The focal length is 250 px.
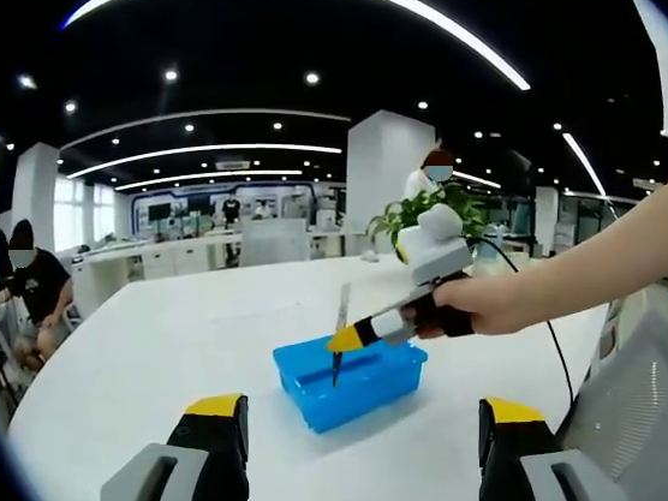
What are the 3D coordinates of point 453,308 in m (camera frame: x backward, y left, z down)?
(-0.225, -0.117, 0.056)

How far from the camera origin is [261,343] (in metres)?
0.430

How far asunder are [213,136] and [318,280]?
14.021 ft

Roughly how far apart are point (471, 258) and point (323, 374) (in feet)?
0.808

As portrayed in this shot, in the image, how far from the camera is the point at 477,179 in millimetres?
4317

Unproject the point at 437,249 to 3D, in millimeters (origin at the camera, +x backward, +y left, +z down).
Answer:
(-236, -102, -2)

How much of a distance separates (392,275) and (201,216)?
189.07 inches

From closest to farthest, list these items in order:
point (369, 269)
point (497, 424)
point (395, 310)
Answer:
point (497, 424), point (395, 310), point (369, 269)

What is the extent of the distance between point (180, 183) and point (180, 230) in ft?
3.364

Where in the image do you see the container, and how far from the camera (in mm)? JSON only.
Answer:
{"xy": [382, 385], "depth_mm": 250}

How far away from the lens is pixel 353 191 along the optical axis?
3.779 m

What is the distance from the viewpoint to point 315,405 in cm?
20.9

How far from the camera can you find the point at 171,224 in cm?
439.9

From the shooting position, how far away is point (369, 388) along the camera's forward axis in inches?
9.45

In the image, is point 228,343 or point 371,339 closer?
point 371,339

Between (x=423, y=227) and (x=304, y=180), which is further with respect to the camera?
(x=304, y=180)

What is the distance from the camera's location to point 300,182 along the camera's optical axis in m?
5.015

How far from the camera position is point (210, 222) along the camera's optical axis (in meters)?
4.706
